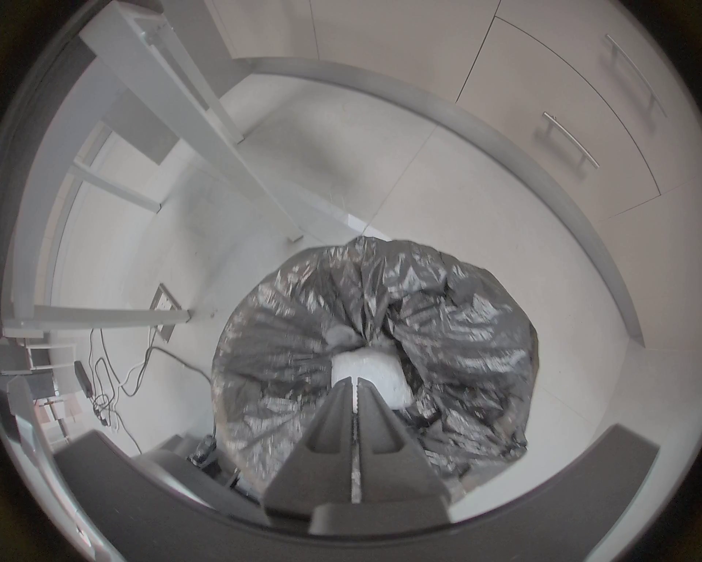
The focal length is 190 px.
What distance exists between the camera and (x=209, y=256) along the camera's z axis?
0.38 m

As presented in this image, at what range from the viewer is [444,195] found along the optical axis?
1.242ft

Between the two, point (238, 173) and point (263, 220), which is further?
point (263, 220)

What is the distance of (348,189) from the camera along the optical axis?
15.19 inches

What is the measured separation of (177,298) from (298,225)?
355 mm

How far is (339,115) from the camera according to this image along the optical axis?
0.41m

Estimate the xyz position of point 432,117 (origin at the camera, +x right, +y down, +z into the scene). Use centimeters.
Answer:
(22.7, -45.0, 39.7)

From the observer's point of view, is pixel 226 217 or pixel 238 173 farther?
pixel 226 217

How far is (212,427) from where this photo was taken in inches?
12.84

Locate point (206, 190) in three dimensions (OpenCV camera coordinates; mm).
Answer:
(-385, -241, 398)

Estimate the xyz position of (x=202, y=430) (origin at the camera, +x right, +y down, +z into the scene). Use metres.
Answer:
(-0.379, 0.381, 0.324)

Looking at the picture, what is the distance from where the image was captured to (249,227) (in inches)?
14.99

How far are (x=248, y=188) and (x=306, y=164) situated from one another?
0.865 feet

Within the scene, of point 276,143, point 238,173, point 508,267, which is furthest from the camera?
point 276,143

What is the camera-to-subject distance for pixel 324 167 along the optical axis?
394 mm

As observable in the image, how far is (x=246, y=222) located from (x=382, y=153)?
0.35 m

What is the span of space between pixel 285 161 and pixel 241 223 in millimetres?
184

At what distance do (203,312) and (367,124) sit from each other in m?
0.61

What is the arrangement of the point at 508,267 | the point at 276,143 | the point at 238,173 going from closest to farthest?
the point at 238,173 < the point at 508,267 < the point at 276,143

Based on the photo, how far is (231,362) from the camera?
9.7cm

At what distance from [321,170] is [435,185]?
262 mm

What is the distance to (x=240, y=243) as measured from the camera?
37.7 centimetres
